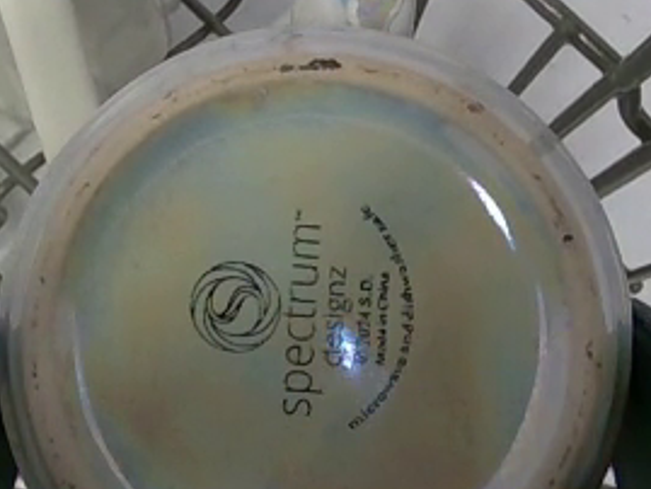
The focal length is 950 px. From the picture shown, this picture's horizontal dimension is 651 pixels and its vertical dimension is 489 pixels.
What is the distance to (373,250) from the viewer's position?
0.124 metres

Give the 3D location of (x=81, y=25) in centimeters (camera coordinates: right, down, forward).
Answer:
(-5.5, -5.0, 21.3)

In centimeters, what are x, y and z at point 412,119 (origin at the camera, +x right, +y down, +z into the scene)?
(1.2, -1.7, 12.6)

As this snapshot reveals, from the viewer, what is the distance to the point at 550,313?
4.77 inches

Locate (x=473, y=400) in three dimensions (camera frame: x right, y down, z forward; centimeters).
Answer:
(1.9, 2.0, 12.0)

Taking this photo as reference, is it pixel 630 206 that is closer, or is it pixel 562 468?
pixel 562 468

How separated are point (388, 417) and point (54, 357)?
1.71 inches

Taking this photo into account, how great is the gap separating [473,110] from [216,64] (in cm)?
3.5

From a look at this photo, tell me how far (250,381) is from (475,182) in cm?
3.9

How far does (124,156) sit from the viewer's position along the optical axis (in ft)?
0.416

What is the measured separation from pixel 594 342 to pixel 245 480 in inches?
1.87

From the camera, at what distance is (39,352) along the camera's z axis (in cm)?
12.3

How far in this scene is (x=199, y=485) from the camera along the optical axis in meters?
0.120

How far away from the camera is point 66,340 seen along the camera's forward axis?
0.404ft

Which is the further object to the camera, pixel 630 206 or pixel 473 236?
pixel 630 206

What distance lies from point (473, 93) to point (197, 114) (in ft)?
0.122

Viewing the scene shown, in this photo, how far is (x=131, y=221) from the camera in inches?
4.96

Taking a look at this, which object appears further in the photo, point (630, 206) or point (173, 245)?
point (630, 206)

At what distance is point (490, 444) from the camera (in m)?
0.119

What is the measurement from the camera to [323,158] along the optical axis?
127mm

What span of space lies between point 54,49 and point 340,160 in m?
0.105
